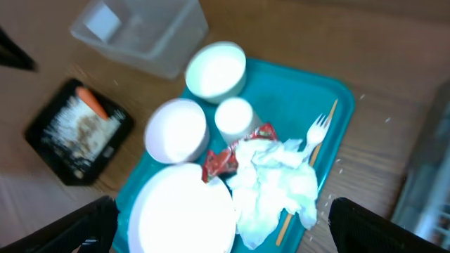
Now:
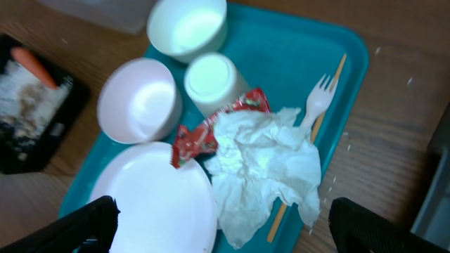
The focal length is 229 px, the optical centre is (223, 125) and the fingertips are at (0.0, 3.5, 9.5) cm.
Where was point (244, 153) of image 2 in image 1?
[258, 172]
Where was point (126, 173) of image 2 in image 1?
[163, 186]
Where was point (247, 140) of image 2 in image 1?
[261, 161]
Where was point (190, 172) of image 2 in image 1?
[215, 187]
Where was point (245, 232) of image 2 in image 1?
[258, 237]
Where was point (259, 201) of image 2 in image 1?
[270, 211]
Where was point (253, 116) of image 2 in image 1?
[265, 143]
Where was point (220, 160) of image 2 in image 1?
[239, 176]
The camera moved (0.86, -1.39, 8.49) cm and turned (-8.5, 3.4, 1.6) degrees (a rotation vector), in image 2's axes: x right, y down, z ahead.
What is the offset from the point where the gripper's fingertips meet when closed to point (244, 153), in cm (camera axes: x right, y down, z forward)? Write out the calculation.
Match in image 1: (258, 172)
Lens distortion: small
Without the rotation = (258, 172) rotated by (8.5, -3.4, -1.6) degrees = (244, 136)
Parallax in y = 136 - 153 = -17 px
Pixels from centre = 136 - 125 = 11 px
Depth = (focal length * move down - pixels from centre * move ahead) / parallax = (229 * (-1.39) - 11 * 8.49) / (-17) = (-318.31 - 93.39) / (-17) = -411.7 / (-17) = 24.2 cm
Right of the camera = (x - centre x) * depth / focal length = (244 - 223) * 24.2 / 229 = 2.2 cm
Down from the camera = (y - centre y) * depth / focal length = (153 - 125) * 24.2 / 229 = 3.0 cm
Offset = (right, down, depth) - fingertips = (2.2, 3.0, 24.2) - (0.0, 3.5, 9.5) = (2.2, -0.5, 14.7) cm
If I closed now, would that point be between the fingertips? no
